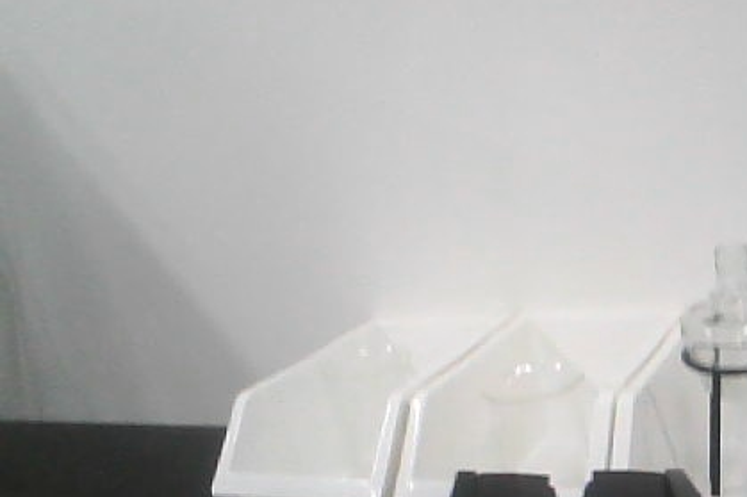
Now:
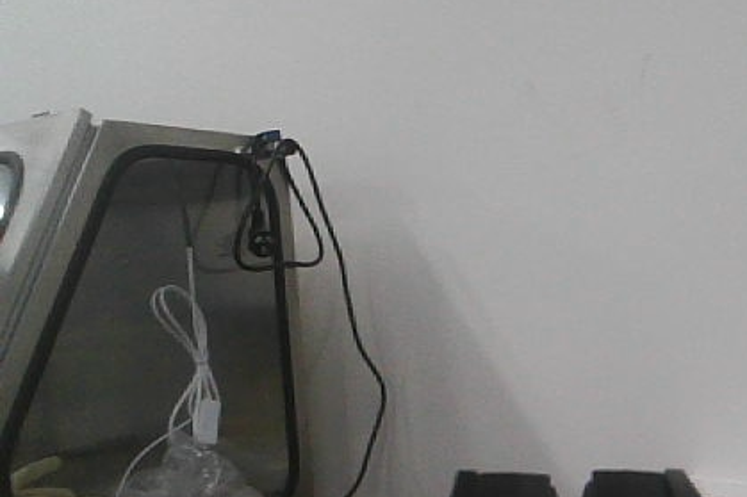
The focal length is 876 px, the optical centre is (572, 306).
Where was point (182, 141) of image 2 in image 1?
out of view
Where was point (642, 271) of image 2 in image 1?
[270, 66]
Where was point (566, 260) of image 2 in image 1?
[175, 63]
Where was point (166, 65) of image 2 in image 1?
out of view
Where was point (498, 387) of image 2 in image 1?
[131, 242]
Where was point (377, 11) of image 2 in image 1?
out of view
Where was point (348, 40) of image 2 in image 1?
out of view
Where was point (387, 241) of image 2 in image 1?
out of view
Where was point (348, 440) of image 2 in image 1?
out of view
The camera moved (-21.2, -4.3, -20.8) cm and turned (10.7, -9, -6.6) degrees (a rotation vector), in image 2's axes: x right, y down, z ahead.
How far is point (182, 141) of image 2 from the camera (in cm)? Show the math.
In image 1: out of view, so can't triangulate
Depth ≈ 108.3 cm
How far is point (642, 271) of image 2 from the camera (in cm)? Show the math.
In image 1: (270, 66)
Lens distortion: small
Corrected for the turn = (270, 66) rotated by (-10.7, 9, 6.6) degrees = (443, 218)
Disparity in x = 443 - 642 = -199 px
Pixels from centre = 443 - 572 = -129 px
Depth = (focal length * move right - pixels from centre * move ahead) / disparity = (876 * (-21.2) - (-129) * (-20.8)) / (-199) = (-18571.2 - 2683.2) / (-199) = -21254.4 / (-199) = 106.8 cm
